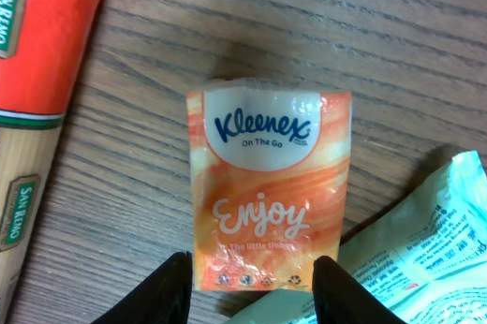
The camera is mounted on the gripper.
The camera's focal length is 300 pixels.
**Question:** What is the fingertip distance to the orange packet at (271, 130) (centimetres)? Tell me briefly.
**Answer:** Estimated at 4.4 cm.

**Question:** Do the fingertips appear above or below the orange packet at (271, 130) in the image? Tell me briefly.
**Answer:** The fingertips appear below the orange packet at (271, 130) in the image.

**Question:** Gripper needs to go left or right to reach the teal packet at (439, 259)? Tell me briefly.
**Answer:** For the teal packet at (439, 259), it's right.

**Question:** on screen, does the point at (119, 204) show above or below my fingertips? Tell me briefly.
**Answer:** In the image, the point at (119, 204) is above the fingertips.

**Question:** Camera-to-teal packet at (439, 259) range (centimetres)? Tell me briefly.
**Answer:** About 10.3 cm.

